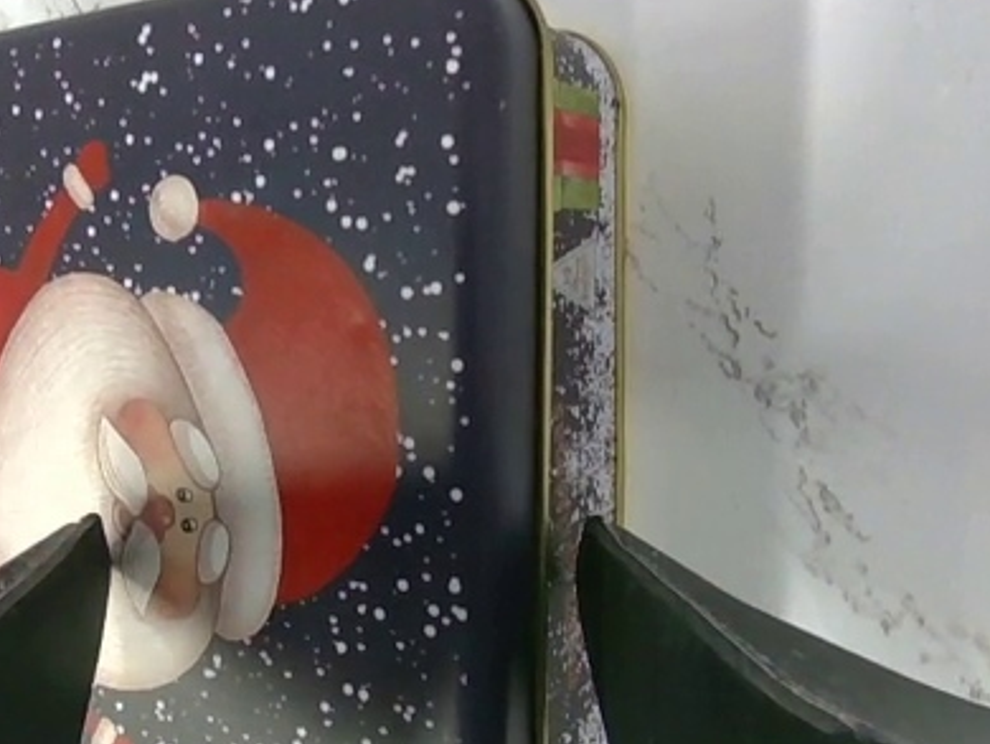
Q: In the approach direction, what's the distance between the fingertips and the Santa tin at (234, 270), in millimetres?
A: 20 mm
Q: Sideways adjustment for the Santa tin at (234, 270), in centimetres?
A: Left by 1.4 cm
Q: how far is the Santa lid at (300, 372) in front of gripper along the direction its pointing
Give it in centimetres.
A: 0.7 cm
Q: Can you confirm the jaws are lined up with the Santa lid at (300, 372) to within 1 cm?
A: No
